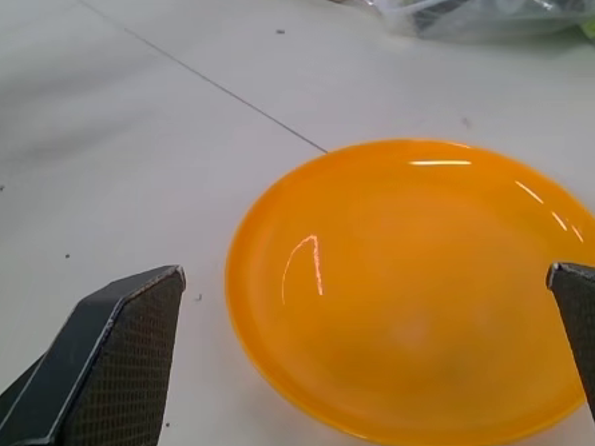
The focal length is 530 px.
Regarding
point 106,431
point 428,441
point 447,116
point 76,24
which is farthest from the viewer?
point 76,24

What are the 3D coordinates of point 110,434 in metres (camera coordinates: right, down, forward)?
(-0.025, 0.028, 0.067)

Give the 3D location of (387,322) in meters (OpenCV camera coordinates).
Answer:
(0.044, 0.049, 0.259)

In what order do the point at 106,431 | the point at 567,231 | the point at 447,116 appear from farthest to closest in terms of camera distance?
the point at 447,116
the point at 567,231
the point at 106,431

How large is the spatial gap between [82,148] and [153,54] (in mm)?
141

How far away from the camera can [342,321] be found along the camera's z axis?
0.854 feet

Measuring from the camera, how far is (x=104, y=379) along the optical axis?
0.07 meters

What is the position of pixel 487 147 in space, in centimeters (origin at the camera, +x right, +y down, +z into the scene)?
(13.0, -5.2, 36.7)

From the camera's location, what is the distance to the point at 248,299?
263 mm

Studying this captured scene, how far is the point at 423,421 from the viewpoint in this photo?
0.22 m

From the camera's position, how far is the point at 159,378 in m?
0.09

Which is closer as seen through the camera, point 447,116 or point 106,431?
point 106,431

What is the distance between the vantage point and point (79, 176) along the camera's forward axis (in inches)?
14.70

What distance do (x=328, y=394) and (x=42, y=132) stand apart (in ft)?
1.05

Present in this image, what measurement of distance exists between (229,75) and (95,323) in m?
0.41

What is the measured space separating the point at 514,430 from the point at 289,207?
0.17m

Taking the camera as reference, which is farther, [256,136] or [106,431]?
[256,136]

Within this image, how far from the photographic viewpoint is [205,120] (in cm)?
41.4

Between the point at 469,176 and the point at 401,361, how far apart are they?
5.10 inches

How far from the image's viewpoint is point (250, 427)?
23.2 cm

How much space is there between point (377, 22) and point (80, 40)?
287 millimetres

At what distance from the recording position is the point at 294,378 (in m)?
0.23

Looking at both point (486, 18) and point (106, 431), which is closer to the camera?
point (106, 431)
